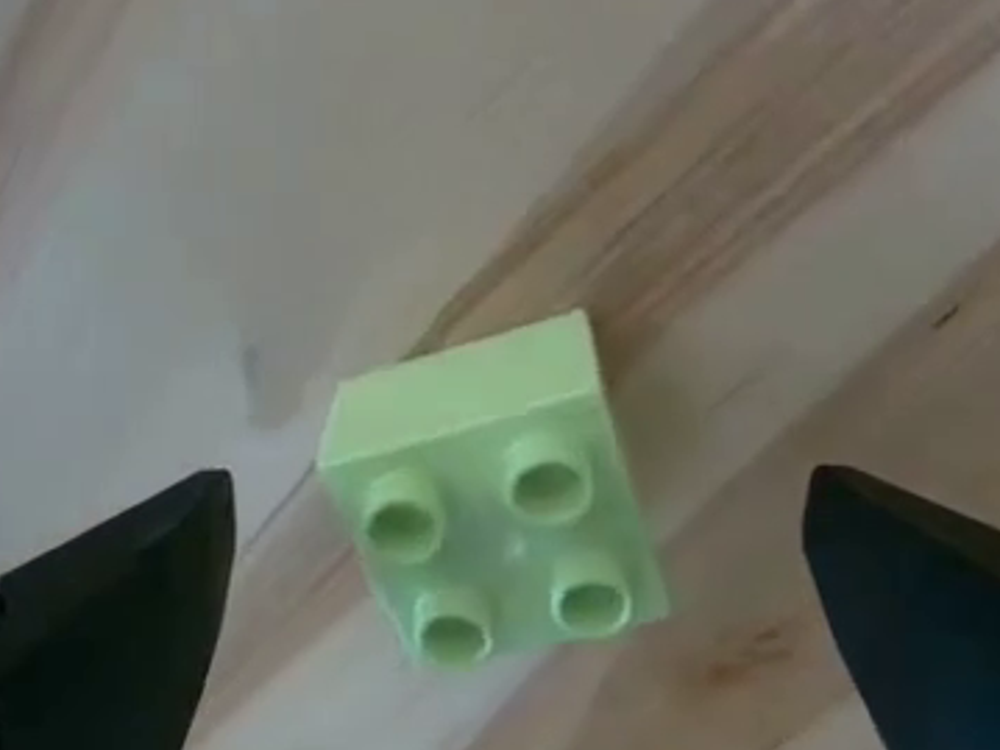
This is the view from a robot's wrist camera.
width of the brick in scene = 1.2 inches
